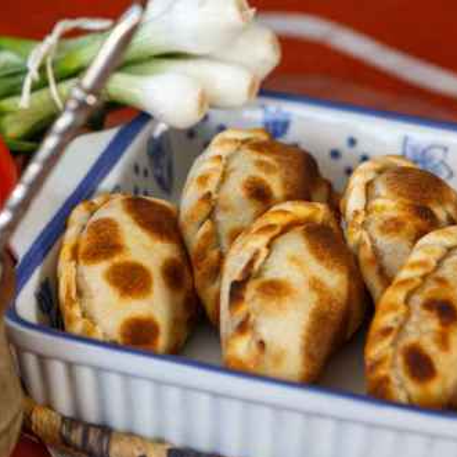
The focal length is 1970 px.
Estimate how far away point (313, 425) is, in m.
0.685
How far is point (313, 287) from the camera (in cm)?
71.5
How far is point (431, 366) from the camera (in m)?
0.690
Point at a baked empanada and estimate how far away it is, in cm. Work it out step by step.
Location: (238, 198)
Edges: (191, 265), (281, 144)
Size in pixels = sqrt((281 - 191)^2 + (265 - 144)^2) = 151 px
True size ≈ 5.9 cm
Depth = focal length * true size / size in pixels = 1970 * 5.9 / 151 = 77.0 cm
